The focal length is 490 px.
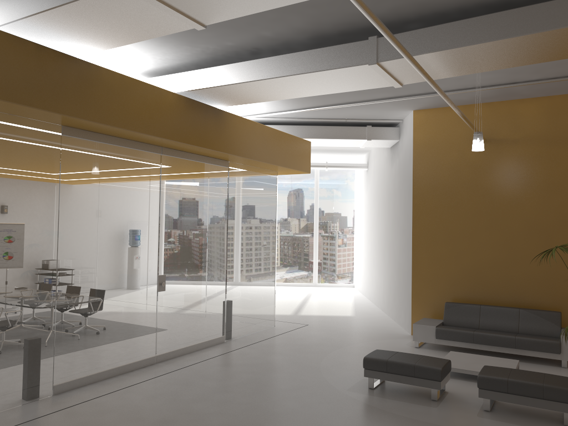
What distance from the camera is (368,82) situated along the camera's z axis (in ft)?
21.3

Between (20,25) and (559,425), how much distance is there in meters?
7.08

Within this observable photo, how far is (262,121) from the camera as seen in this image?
11212 millimetres

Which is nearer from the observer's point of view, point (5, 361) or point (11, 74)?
point (11, 74)

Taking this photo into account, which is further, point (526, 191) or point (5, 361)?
point (526, 191)

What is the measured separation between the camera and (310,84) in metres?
6.65

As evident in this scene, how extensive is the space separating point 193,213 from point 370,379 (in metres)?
3.83

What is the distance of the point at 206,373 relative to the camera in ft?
22.9

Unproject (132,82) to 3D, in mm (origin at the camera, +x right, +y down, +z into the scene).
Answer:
(-1960, -1687, 6379)

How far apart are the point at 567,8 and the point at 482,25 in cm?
77

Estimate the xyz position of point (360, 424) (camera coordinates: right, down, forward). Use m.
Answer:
(0.81, 2.24, 5.21)

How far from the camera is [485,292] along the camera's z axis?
912cm

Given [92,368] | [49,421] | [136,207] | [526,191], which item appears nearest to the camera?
[49,421]

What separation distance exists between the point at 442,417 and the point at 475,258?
4432mm

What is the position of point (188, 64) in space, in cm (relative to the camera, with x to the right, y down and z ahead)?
(-143, -223, 738)

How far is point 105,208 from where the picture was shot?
21.7 feet

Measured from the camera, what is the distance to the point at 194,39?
6402mm

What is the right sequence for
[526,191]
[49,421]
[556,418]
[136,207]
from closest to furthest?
1. [49,421]
2. [556,418]
3. [136,207]
4. [526,191]

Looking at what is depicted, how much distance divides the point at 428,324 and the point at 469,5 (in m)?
5.45

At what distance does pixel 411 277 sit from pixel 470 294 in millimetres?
1134

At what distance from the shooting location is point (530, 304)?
8728 mm

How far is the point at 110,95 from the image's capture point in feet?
19.9
